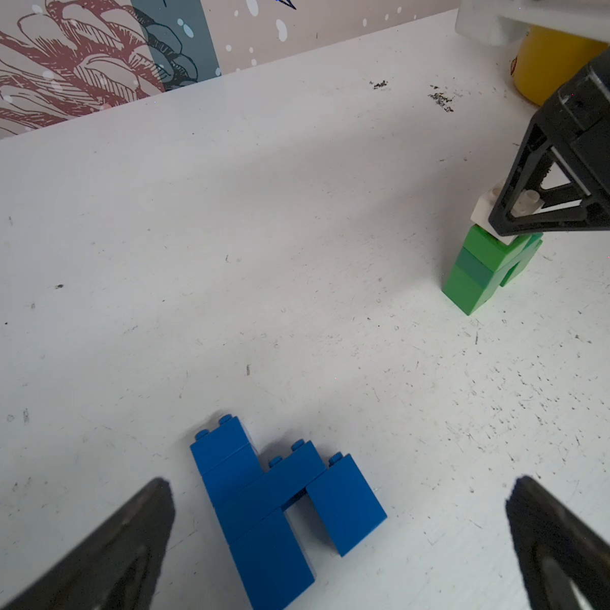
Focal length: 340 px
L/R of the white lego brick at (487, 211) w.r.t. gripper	right
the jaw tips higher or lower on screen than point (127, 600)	higher
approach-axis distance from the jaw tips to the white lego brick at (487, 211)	0.170 metres
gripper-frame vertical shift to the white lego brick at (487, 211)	up: 0.032 metres
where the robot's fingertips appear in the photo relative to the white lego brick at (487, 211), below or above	below
